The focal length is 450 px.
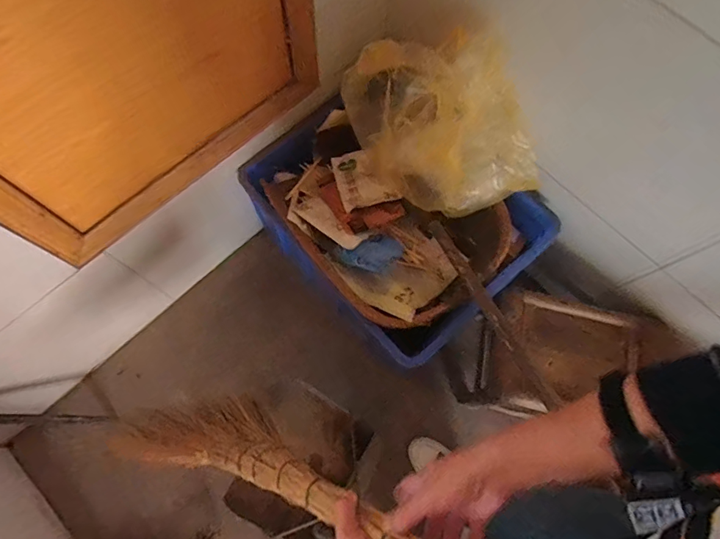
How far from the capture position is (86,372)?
116.2 cm

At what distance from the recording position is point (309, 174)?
1.098 m

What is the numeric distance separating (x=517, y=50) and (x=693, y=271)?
560 mm

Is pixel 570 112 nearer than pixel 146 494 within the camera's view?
Yes

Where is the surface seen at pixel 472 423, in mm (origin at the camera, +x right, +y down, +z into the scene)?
(310, 424, 1227)

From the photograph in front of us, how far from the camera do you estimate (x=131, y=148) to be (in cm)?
82.8

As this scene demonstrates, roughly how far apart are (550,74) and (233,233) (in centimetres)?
86.9

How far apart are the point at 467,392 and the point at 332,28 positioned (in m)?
1.043

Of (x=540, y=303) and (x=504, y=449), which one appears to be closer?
(x=504, y=449)

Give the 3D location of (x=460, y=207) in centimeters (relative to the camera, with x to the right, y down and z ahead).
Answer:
(20.6, -12.9, 91.7)

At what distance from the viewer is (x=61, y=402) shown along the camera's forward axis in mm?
1117

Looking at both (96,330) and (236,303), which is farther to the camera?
(236,303)

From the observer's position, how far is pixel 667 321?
1.044 m

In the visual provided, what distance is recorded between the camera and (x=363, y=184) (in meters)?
1.027

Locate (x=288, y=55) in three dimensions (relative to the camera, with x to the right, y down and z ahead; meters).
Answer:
(-0.145, -0.438, 0.912)

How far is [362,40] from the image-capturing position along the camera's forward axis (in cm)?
112.2

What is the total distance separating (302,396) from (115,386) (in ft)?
1.727

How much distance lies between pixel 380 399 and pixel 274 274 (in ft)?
1.629

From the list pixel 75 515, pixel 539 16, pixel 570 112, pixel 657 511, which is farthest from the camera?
pixel 75 515

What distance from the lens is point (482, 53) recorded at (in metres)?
0.861

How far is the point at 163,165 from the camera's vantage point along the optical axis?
0.904 meters

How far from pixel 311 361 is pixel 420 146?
81.2 centimetres

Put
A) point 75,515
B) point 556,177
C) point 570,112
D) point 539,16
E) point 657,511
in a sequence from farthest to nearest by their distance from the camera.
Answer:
point 75,515 > point 556,177 > point 570,112 > point 539,16 > point 657,511
